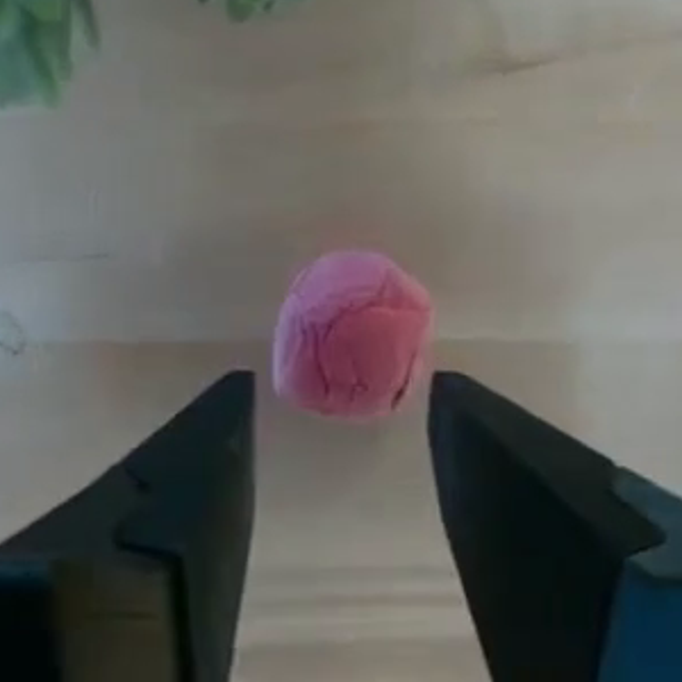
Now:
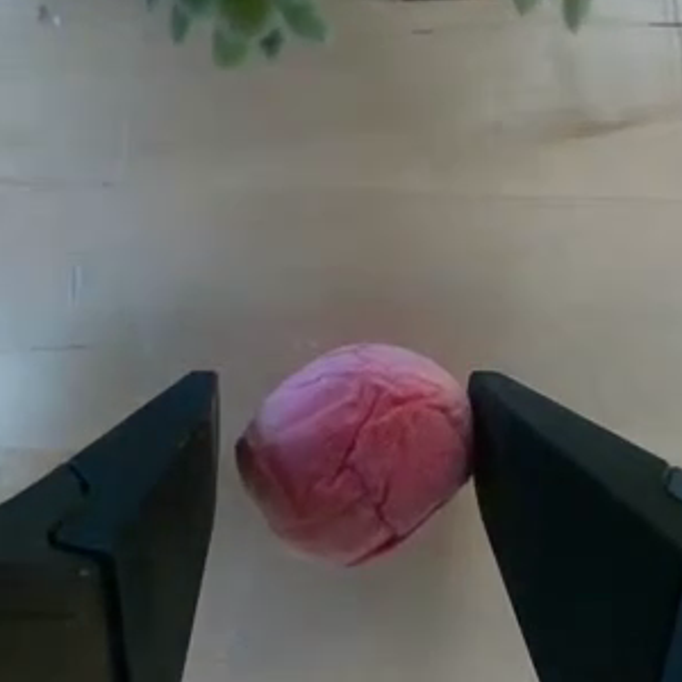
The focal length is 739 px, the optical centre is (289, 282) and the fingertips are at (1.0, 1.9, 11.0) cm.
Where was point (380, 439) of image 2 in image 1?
[368, 342]
